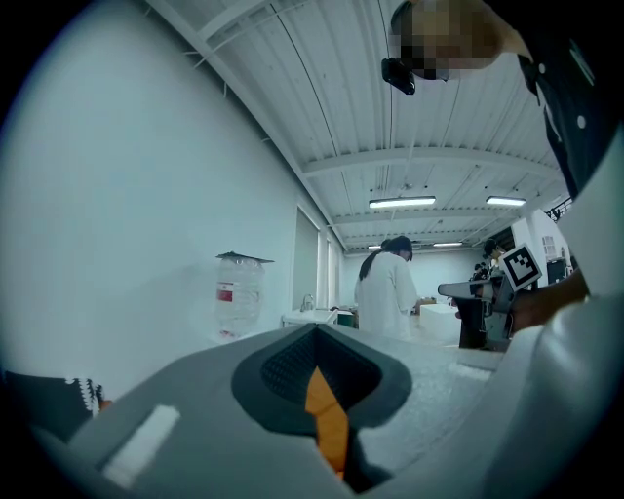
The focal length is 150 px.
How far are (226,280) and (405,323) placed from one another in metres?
1.085

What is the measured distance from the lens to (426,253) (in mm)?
4264

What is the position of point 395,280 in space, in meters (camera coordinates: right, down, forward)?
(0.521, 0.186, 0.857)

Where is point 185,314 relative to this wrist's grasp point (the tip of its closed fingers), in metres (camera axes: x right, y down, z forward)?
(-0.733, 0.308, 0.535)

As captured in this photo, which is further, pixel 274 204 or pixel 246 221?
pixel 274 204

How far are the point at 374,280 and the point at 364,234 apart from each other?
3784 mm

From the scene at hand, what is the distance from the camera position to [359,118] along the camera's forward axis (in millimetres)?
1238

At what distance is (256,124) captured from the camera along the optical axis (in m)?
1.270

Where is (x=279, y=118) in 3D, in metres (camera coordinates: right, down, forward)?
(-0.371, -1.452, 1.267)

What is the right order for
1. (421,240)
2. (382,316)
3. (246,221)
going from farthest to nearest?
(421,240), (246,221), (382,316)

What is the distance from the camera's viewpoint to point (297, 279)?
2253 mm

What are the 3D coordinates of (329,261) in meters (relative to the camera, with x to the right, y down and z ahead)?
(0.435, 0.298, 4.026)

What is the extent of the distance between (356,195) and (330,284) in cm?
241.4

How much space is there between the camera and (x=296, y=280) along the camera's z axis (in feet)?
7.235

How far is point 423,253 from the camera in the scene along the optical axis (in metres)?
4.296

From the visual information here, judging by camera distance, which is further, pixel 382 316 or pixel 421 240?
pixel 421 240

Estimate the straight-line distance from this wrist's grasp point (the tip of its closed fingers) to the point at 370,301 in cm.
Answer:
96.4

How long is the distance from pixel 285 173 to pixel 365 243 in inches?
131.24

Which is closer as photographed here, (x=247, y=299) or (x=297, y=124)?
(x=247, y=299)

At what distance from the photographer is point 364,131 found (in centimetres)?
138.6

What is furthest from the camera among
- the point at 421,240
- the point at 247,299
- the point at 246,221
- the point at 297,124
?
the point at 421,240

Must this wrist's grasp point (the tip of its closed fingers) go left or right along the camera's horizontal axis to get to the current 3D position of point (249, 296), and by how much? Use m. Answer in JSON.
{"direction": "left", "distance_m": 0.360}

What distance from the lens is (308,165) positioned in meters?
1.932

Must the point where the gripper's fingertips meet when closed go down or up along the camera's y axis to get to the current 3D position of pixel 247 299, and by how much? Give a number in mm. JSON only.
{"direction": "down", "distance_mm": 213}

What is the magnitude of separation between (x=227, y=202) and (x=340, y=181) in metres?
1.921

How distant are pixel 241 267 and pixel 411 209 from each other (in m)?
3.614

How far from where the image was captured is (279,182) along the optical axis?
1.707 meters
